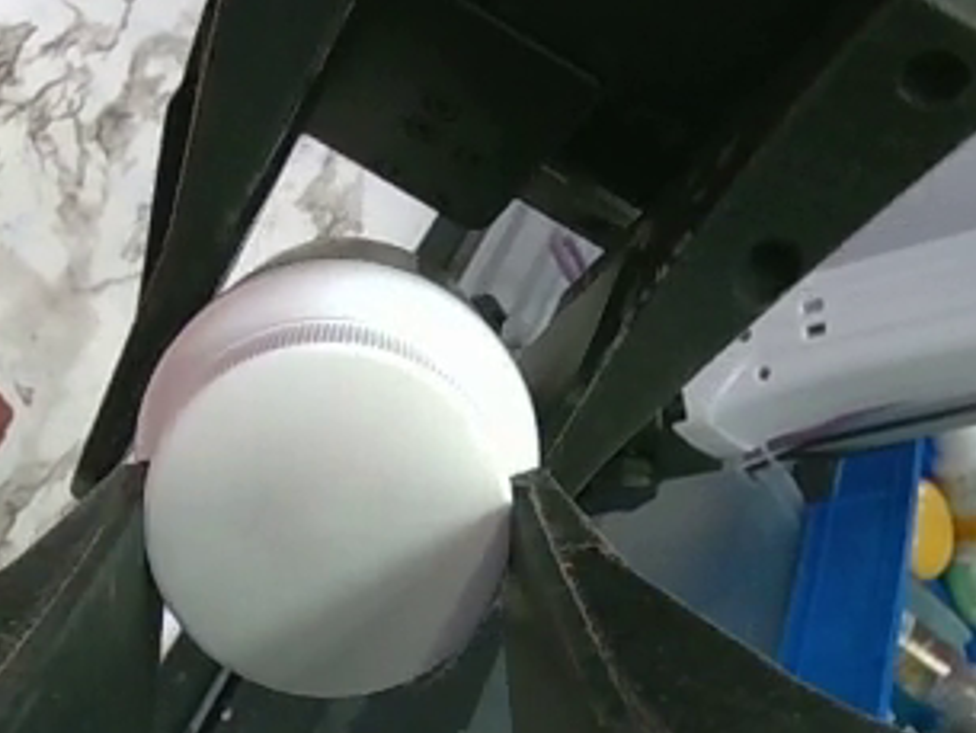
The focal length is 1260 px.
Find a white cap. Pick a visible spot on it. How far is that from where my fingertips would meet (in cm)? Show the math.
Where the fingertips would meet: at (335, 497), depth ≈ 14.9 cm
White cap: at (334, 478), depth ≈ 12.9 cm
Ahead = object depth - fingertip depth = 12.9 - 14.9 = -2.0 cm
Right of the fingertips ≈ 0.1 cm
Down from the fingertips ≈ -0.4 cm
Total distance = √(ahead² + right² + down²) = √((-2.0)² + 0.1² + (-0.4)²) = 2.0 cm
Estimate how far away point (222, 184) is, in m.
0.168
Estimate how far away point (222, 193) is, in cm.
16.9
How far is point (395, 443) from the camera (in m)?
0.129
